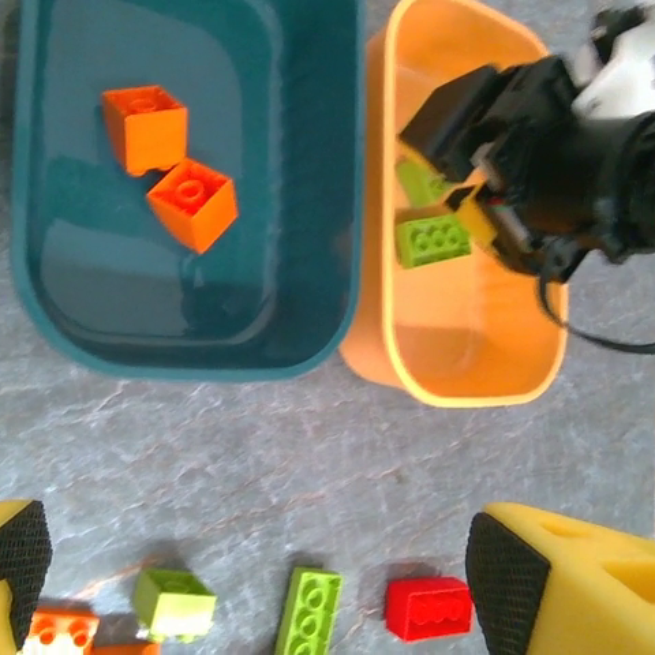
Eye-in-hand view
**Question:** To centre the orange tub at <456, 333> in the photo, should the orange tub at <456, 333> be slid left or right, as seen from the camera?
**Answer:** left

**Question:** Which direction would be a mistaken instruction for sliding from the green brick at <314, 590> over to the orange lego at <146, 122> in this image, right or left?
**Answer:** right

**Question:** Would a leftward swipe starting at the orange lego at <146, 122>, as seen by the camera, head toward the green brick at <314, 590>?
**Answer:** no

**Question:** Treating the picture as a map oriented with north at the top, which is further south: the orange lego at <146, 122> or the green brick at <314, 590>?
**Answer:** the green brick

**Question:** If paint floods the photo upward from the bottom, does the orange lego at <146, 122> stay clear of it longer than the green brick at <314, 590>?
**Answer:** yes

